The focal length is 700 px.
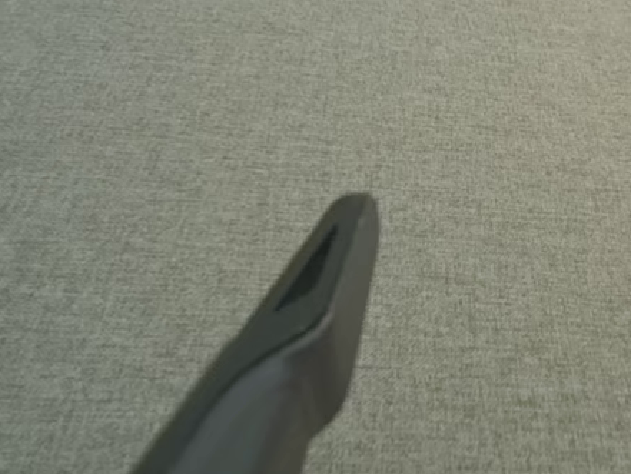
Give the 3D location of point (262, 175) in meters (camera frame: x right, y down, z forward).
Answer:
(-0.015, -0.018, 0.221)

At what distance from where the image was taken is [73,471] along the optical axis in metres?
0.167

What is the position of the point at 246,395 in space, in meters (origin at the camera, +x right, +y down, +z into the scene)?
(-0.007, 0.017, 0.081)

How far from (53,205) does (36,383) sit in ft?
0.180

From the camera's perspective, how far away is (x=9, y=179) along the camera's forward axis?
22.1 cm

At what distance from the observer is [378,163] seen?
223mm

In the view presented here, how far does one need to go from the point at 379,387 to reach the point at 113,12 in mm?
183

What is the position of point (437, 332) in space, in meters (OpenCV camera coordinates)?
(0.031, 0.025, 0.184)

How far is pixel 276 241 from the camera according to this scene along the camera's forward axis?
204mm

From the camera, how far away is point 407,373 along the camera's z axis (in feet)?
0.581

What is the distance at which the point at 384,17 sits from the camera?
0.926 feet

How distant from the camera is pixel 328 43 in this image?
0.882 feet

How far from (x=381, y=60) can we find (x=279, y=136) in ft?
0.186

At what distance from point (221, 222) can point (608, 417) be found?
0.117 meters

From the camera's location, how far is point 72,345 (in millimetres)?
185

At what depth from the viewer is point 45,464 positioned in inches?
6.61
